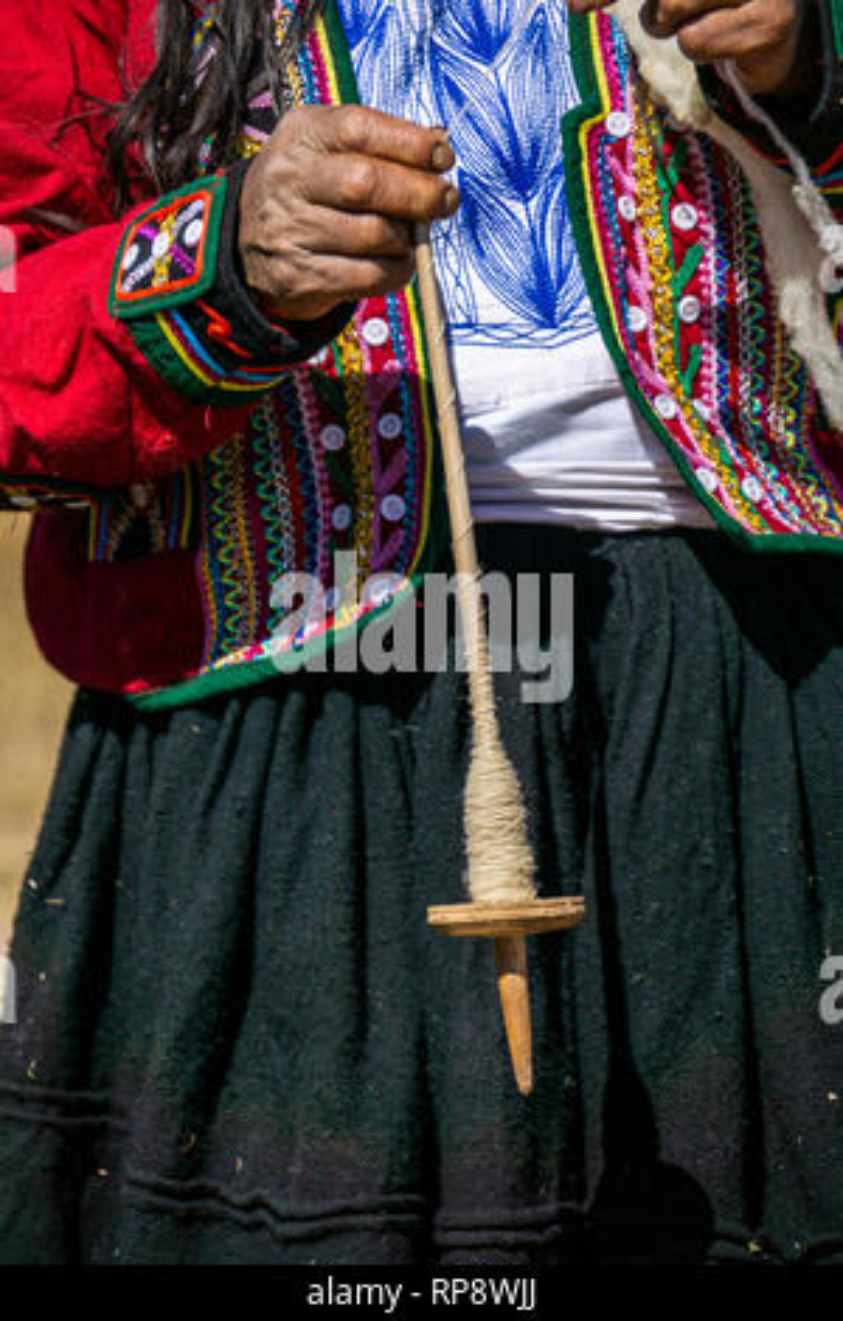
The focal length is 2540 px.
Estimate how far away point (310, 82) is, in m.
1.337
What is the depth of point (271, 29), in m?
1.342
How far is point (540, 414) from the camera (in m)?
1.316
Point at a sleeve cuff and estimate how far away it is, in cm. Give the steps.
Pixel: (206, 299)
Edge pixels: (150, 209), (262, 392)
Span in the image = √((262 - 150)² + (392 - 209)²) = 215 px
True span ≈ 10.5 cm
Depth = focal length · true span / span in the image = 2540 · 10.5 / 215 = 124.0 cm
